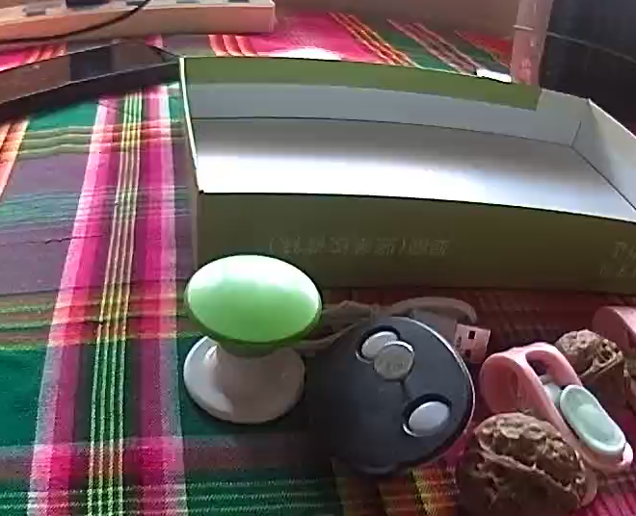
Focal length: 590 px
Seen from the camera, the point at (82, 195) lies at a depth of 231 millimeters.
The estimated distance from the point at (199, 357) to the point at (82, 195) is 112 millimeters.
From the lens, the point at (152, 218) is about 219 millimeters away.
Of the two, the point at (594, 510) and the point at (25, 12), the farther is the point at (25, 12).
